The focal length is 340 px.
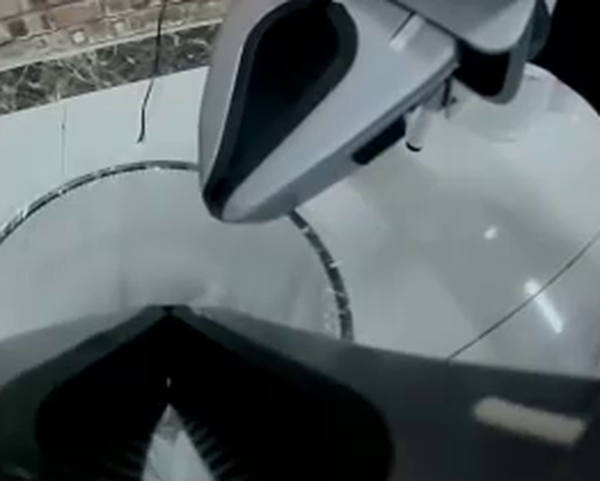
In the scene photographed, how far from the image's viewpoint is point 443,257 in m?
0.58

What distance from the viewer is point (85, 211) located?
0.23 metres

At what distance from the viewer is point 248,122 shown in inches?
5.34

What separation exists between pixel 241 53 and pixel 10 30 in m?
0.76

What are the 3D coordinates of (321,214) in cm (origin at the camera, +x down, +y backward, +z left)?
(-4.1, -58.4, -3.5)

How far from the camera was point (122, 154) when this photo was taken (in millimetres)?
580

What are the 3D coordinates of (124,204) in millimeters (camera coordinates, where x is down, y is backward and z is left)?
(-24, -251, 136)

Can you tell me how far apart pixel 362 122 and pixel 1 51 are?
33.01 inches

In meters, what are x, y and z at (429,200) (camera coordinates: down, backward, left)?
(-0.062, -0.635, -0.225)

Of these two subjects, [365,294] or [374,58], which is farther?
[365,294]

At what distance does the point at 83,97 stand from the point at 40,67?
13.1 cm

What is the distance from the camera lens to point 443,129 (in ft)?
2.48

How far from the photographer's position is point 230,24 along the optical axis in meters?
0.13

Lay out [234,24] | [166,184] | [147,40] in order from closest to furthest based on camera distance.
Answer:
1. [234,24]
2. [166,184]
3. [147,40]

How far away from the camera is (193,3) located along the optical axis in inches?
25.85

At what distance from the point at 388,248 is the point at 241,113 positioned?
46.8cm

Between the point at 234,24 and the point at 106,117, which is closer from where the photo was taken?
the point at 234,24

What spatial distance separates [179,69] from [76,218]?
68.7cm

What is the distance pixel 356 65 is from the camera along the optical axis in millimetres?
110

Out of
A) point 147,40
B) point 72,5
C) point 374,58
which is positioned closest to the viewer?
point 374,58

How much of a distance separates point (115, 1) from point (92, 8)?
0.06 m

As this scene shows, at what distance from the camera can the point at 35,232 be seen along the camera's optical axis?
0.20m
